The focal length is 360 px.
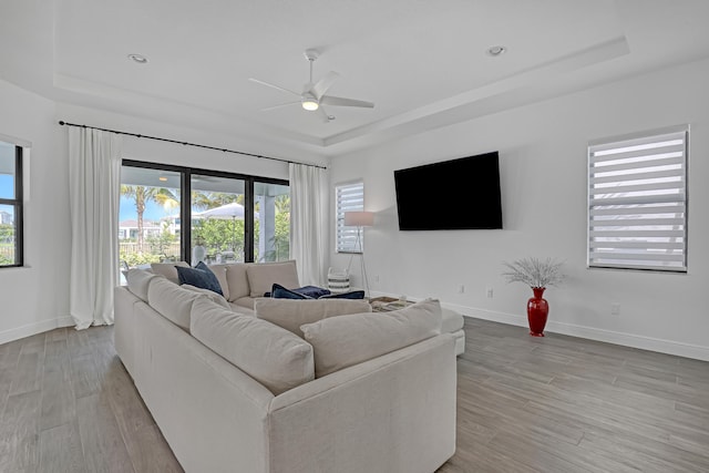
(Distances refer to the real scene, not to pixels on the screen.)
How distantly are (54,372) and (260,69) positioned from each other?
10.7ft

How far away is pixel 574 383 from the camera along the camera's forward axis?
2730mm

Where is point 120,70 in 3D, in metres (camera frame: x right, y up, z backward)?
(-2.39, 1.70, -3.63)

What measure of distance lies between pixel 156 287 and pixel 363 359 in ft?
5.44

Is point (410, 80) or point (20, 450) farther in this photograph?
point (410, 80)

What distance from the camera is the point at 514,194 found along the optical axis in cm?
449

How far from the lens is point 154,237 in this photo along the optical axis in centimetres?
507

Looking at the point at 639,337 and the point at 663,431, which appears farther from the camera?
the point at 639,337

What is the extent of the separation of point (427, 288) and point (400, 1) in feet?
12.7

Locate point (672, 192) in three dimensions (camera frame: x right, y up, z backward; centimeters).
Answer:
(306, 43, -342)

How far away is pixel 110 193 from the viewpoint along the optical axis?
4.51 m

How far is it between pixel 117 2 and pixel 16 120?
227cm

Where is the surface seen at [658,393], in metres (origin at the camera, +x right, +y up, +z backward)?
(2.19, -1.13, -2.56)

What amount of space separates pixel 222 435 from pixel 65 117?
4.71 m

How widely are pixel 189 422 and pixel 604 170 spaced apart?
4342 millimetres

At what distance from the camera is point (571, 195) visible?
399 cm

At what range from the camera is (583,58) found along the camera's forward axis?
3.33m

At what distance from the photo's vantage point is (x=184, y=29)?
2.93m

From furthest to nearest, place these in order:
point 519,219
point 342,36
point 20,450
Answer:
point 519,219, point 342,36, point 20,450

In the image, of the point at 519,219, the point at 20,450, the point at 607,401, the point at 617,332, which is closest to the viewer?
the point at 20,450

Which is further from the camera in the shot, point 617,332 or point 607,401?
point 617,332

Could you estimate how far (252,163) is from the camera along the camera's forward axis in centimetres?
606

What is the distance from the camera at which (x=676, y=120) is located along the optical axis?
336 centimetres
